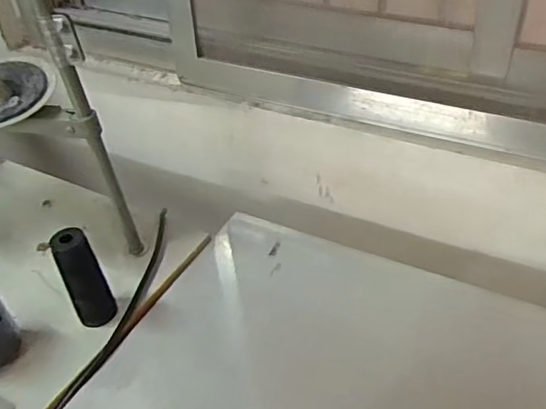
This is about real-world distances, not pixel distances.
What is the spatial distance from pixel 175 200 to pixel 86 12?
43.1cm

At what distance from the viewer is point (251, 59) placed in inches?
30.93

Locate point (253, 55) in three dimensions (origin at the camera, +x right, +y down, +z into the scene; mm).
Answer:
(-26, -220, 779)

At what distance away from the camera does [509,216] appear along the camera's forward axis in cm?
68.6

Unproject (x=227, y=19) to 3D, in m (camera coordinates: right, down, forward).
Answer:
(-0.069, -0.293, 0.837)

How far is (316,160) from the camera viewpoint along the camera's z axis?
2.536 feet

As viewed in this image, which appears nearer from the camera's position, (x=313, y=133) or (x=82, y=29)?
(x=313, y=133)

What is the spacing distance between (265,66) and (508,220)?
40.6 cm

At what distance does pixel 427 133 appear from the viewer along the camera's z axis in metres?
0.673

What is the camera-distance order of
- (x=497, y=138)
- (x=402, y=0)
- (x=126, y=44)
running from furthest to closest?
(x=126, y=44) → (x=402, y=0) → (x=497, y=138)

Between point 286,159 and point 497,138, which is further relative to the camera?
point 286,159

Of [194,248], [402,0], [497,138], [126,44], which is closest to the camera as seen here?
[497,138]

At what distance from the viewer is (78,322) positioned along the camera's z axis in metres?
0.627

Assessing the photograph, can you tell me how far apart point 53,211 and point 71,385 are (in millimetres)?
330

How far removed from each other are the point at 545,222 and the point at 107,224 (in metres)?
0.616

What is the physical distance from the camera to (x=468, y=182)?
0.684m

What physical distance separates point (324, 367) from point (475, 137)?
0.332m

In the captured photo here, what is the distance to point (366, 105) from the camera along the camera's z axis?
2.318 ft

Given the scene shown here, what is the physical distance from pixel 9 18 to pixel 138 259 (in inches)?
23.84

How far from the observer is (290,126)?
0.757 m

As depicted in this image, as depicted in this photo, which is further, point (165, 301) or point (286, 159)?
point (286, 159)

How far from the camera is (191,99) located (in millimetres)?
839

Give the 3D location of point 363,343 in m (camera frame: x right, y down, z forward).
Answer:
(0.108, 0.161, 0.636)
